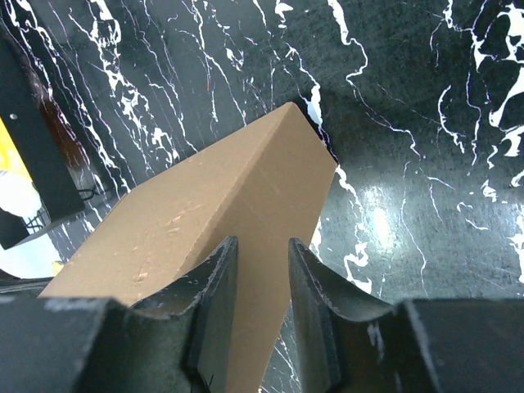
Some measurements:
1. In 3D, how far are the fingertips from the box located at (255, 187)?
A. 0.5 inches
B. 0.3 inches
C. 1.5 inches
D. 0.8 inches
C
